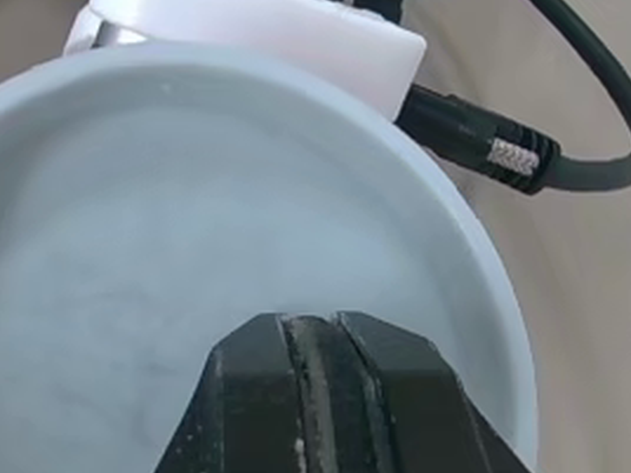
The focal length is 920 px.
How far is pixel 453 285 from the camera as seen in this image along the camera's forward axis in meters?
0.107

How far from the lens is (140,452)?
10.2 cm

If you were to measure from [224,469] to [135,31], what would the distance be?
0.103 metres

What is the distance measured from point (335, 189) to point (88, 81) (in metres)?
0.031

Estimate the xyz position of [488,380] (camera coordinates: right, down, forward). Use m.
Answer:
(0.018, 0.016, 0.101)

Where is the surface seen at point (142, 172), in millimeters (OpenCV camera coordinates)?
(-20, -7, 104)

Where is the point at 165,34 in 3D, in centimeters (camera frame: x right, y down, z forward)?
(-2.5, -3.3, 14.9)

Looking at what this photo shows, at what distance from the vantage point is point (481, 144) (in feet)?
0.623

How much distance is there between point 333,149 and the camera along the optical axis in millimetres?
106

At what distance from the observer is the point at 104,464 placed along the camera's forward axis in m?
0.100

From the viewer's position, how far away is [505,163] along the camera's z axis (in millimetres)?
193

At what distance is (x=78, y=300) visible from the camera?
103 mm

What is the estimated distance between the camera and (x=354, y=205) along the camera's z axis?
0.109 metres

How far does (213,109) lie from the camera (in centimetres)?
10.2

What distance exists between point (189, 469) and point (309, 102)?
4.8cm
